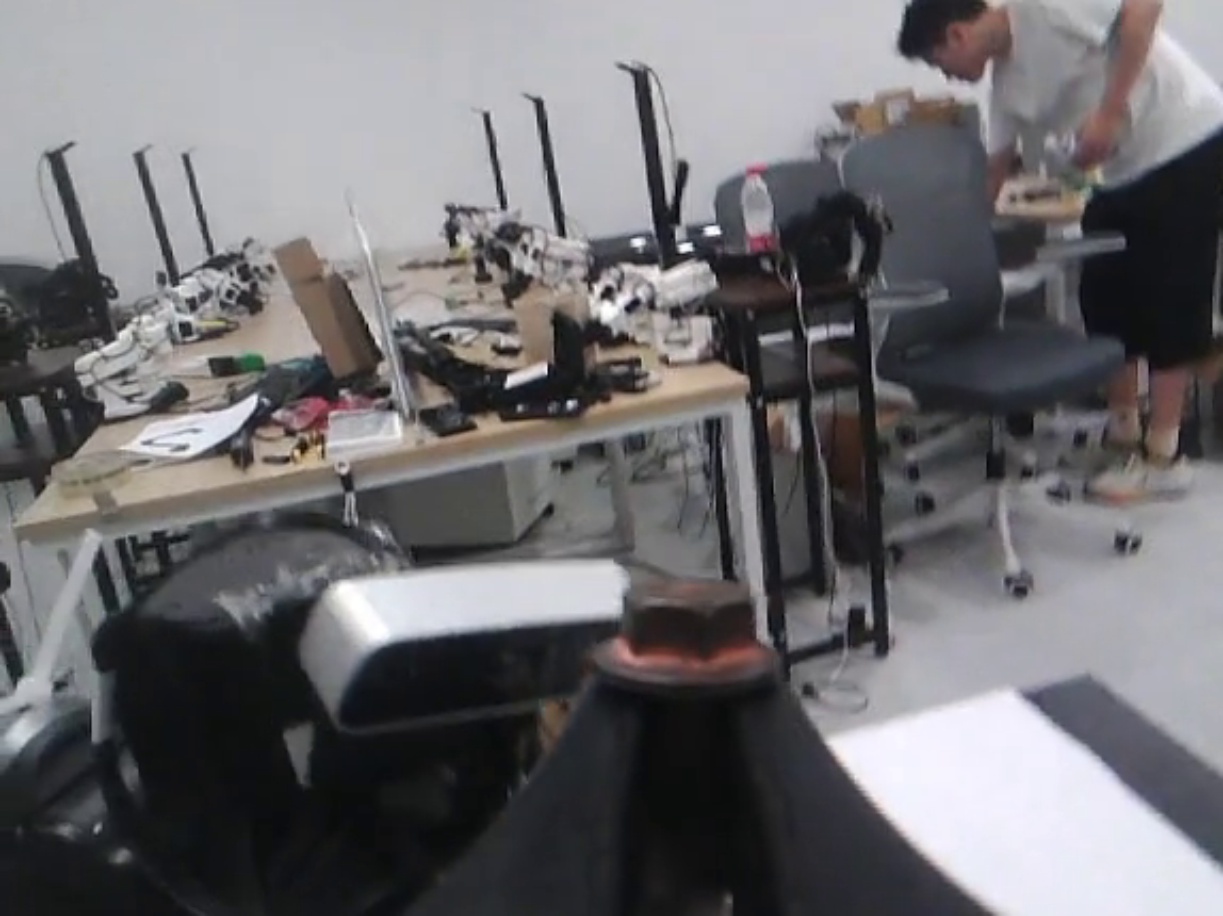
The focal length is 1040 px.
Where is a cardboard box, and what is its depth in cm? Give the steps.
Pixel: (333, 318)
Endpoints: (296, 241), (361, 373)
Size in pixels = √((361 − 296)² + (373 − 241)²) = 147 px
True size ≈ 29.8 cm
Distance from the camera = focal length × true size / size in pixels = 1040 × 29.8 / 147 = 210.8 cm
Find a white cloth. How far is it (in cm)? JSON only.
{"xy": [1049, 86], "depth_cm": 264.9}
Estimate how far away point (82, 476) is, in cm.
181.3
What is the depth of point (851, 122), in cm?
469.0
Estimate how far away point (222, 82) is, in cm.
392.9
